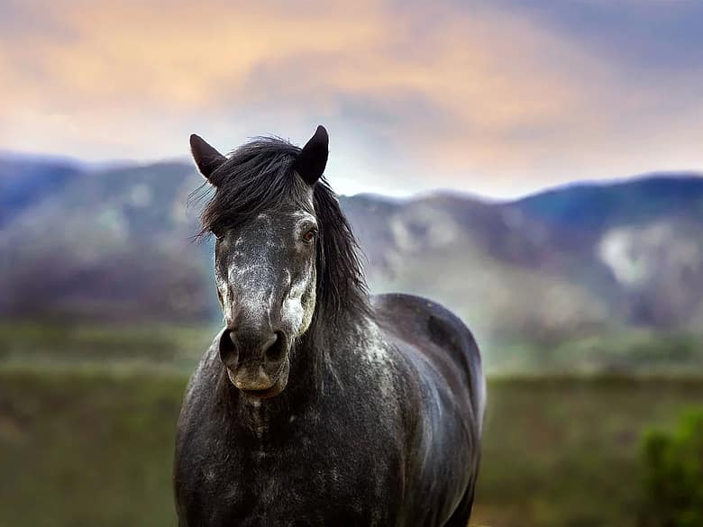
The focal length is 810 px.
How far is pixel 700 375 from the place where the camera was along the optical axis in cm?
2409

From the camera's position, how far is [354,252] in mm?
3850

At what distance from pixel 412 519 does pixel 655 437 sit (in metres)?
16.3

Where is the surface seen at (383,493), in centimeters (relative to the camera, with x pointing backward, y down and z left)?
(-365, 103, -14)

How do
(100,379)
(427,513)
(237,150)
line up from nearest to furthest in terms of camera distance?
1. (237,150)
2. (427,513)
3. (100,379)

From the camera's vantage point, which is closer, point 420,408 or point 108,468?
point 420,408

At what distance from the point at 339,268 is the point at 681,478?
17031 mm

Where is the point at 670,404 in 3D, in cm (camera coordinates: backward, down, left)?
(-2404, 418, -948)

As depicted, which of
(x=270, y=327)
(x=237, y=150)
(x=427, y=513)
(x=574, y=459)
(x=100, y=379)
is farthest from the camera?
(x=574, y=459)

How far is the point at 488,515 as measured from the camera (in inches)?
811

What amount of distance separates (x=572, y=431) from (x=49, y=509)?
46.2ft

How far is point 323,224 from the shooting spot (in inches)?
144

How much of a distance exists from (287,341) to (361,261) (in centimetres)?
105

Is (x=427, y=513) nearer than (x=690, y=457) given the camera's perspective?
Yes

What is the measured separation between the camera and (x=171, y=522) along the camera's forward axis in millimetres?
15437

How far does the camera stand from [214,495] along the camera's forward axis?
11.6 feet

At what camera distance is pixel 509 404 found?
22.3 metres

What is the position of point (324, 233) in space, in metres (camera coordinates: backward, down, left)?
(-3.67, -0.13, 0.12)

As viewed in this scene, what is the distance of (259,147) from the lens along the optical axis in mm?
3597

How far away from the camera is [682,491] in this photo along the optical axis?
1834 cm

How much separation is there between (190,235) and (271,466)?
3.89 feet

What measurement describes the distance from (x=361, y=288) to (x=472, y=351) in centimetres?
251
